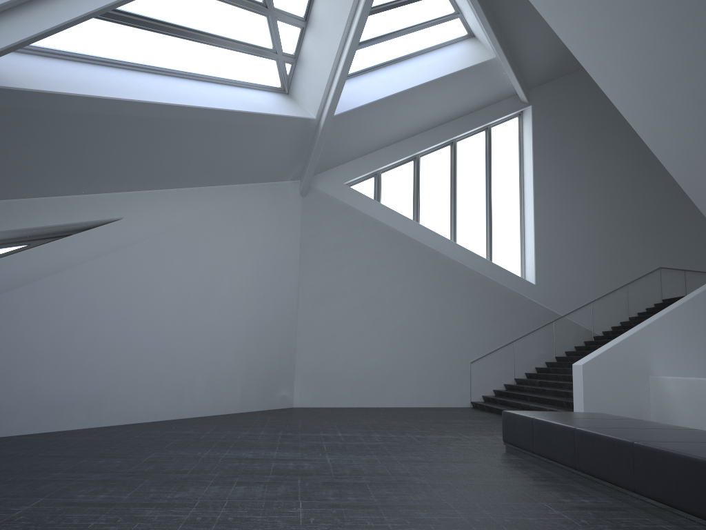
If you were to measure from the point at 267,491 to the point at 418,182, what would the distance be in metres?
13.9

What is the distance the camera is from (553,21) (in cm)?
1173

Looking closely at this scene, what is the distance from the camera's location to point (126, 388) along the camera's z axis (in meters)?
10.8

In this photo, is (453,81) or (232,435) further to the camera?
(453,81)

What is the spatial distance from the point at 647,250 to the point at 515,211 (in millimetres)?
5044

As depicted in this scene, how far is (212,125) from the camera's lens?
1190cm

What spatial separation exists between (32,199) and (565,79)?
17097 millimetres

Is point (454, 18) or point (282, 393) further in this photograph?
point (454, 18)

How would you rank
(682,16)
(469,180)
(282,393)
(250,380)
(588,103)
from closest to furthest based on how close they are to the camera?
(682,16) < (250,380) < (282,393) < (469,180) < (588,103)

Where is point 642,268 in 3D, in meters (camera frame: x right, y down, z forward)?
(9.75, 0.13, 20.61)

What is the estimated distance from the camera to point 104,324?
412 inches

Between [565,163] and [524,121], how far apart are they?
193 cm

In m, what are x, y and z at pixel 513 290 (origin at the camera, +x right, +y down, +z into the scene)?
(4.90, 0.79, 18.62)

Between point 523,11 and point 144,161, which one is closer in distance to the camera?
point 144,161

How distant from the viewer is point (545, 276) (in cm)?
1911

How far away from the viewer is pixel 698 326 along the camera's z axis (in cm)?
1280

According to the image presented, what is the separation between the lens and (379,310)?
16.9 meters

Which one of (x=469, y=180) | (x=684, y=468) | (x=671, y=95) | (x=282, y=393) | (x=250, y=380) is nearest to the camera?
(x=684, y=468)

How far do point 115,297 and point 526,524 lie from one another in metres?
8.25

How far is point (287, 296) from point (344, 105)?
16.6 ft

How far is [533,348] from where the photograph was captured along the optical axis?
1859cm

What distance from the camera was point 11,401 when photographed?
29.2 ft

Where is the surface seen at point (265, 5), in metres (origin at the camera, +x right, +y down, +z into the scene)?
(-1.74, -5.19, 12.23)
